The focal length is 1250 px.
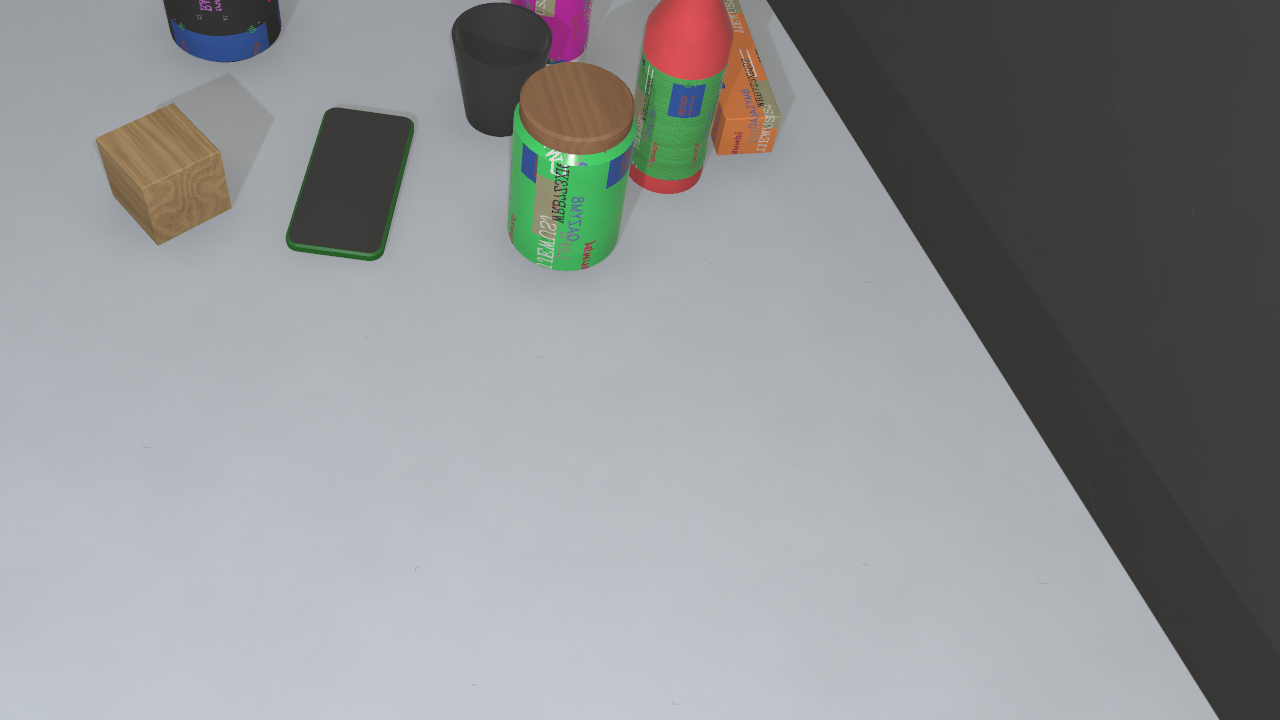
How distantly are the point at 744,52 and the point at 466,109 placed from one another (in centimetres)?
22.7

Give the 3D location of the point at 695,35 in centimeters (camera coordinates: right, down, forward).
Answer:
(3.7, -21.7, 84.0)

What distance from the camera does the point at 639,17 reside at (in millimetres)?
1072

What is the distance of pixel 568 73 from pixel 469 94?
138mm

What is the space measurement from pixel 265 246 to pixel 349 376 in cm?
12.7

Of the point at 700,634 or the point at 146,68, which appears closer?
the point at 700,634

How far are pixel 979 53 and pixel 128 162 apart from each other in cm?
74.5

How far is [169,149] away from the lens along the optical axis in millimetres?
842

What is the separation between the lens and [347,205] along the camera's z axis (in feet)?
2.949

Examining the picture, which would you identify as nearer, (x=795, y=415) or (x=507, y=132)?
(x=795, y=415)

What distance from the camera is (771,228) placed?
94.9cm

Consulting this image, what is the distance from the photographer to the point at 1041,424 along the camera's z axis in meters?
1.196

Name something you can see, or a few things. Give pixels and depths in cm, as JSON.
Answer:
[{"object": "phone", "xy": [351, 185], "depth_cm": 91.0}, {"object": "cup", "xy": [501, 47], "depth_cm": 96.6}]

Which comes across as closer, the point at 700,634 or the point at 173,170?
the point at 700,634

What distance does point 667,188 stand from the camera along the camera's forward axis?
3.119 feet

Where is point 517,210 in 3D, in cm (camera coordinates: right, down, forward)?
(-8.5, -10.3, 86.7)

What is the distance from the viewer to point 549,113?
0.803 m

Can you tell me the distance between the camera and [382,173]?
921mm
